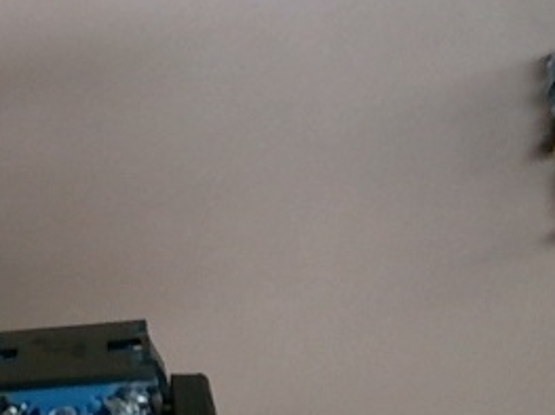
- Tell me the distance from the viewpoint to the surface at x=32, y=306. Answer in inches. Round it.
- That's 13 inches.
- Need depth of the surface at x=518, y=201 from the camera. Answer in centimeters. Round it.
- Roughly 35 centimeters.
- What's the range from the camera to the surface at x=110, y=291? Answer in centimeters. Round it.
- Approximately 33 centimeters.
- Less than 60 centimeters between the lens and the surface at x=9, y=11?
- yes
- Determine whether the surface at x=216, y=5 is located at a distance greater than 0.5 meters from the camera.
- no
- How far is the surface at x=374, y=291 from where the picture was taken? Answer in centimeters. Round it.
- Maybe 35 centimeters.
